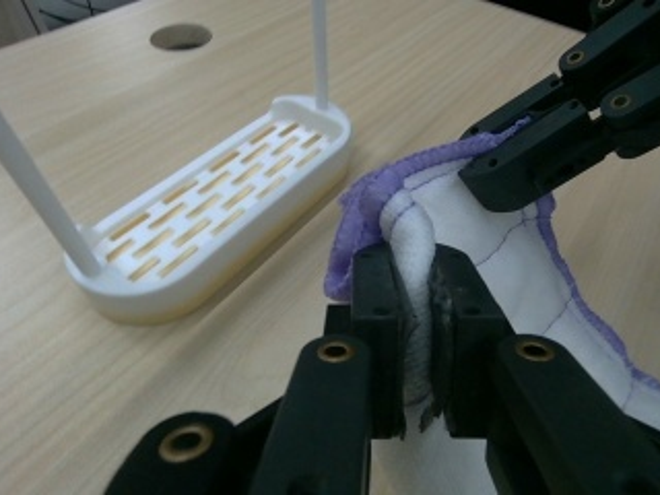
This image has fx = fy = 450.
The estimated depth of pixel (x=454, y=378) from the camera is 0.07 metres.
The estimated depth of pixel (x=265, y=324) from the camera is 0.21 metres.
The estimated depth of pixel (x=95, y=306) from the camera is 0.20 metres.
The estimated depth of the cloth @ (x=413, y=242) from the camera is 0.10 metres.
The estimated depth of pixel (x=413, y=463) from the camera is 0.09 metres.
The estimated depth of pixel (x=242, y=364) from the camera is 0.19 metres.
